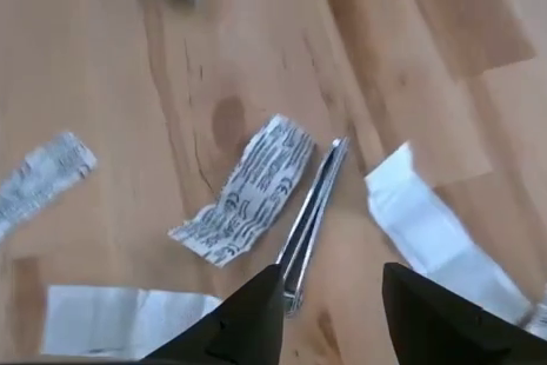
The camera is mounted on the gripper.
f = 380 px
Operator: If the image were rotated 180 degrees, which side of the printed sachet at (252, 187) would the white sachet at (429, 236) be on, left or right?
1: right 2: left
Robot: 2: left
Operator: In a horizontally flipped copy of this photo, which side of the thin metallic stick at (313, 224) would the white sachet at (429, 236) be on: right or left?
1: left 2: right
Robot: 1: left
